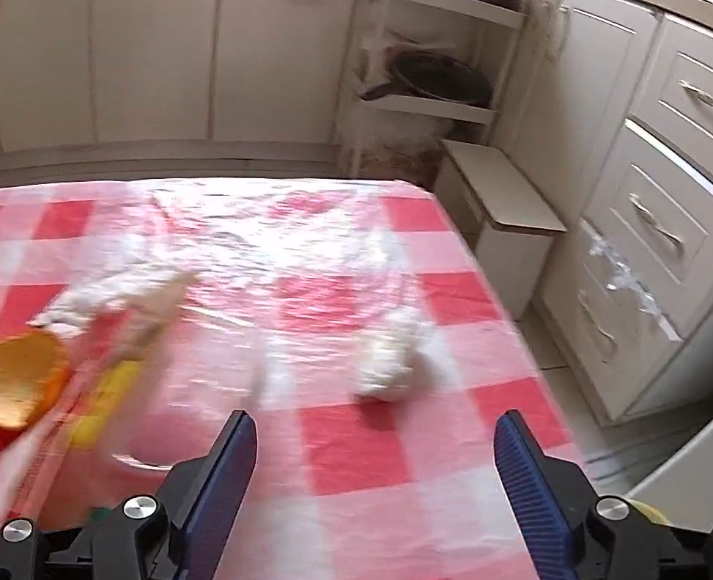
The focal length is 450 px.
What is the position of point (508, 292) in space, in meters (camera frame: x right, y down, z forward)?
(0.326, 0.003, 0.932)

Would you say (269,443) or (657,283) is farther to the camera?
(657,283)

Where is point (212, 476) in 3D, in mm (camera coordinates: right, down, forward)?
(-31, 40, 89)

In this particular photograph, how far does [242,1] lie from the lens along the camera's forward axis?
0.985 meters

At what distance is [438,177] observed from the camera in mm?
1086

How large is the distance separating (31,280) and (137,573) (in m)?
0.318

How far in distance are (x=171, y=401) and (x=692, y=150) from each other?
739 mm

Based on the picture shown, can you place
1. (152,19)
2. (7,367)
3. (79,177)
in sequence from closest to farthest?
1. (7,367)
2. (152,19)
3. (79,177)

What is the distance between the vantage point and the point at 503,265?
2.889 feet

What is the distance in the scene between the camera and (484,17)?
0.900 meters

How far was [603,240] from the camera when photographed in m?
0.749

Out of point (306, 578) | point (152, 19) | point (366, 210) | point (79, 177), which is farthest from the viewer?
point (79, 177)

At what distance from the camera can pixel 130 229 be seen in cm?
34.4

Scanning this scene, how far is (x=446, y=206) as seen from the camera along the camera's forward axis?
108.4 centimetres

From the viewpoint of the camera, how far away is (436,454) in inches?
9.54

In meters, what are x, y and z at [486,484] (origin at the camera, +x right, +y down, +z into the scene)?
(0.073, 0.109, 0.230)

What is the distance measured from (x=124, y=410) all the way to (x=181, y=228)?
218 millimetres

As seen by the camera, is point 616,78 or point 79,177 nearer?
point 616,78

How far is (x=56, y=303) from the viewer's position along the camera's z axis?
0.272 metres

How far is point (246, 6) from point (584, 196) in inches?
37.28

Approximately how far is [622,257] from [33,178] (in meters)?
1.550

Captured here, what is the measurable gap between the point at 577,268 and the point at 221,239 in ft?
2.343

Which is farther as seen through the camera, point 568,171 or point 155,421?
point 568,171
